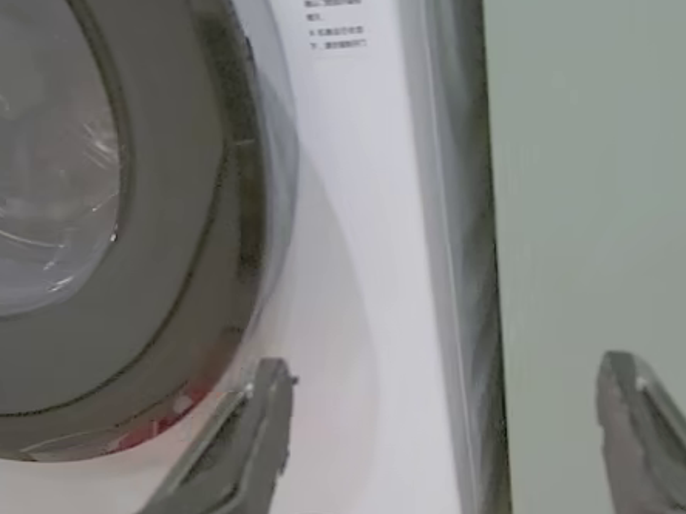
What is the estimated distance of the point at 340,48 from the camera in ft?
1.271

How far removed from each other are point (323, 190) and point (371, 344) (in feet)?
0.359

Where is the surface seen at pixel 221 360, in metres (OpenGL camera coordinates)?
(-0.070, -0.061, -0.452)

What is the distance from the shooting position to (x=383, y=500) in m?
0.555

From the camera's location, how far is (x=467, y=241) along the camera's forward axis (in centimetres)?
45.1

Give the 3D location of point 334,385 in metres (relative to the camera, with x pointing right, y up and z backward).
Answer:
(-0.005, -0.086, -0.506)

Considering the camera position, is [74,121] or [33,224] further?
[33,224]

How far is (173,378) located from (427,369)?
156mm

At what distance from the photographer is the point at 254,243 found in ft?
1.329

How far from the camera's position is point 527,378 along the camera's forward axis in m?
0.471

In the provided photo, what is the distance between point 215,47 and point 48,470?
0.415 m

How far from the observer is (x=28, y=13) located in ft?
1.438

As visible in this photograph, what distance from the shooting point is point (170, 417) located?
19.33 inches

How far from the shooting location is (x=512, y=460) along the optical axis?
510mm

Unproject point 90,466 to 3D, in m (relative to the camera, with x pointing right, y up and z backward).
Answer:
(-0.194, -0.164, -0.611)

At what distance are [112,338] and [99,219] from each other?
2.93 inches

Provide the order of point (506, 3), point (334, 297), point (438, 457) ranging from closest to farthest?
point (506, 3), point (334, 297), point (438, 457)

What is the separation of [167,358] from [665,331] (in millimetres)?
299

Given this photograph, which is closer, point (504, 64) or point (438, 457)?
point (504, 64)

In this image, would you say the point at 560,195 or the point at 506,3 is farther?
the point at 560,195

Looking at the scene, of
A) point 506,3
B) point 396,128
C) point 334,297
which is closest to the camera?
point 506,3

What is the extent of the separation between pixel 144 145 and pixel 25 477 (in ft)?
1.178

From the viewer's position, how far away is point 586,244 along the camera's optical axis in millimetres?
415
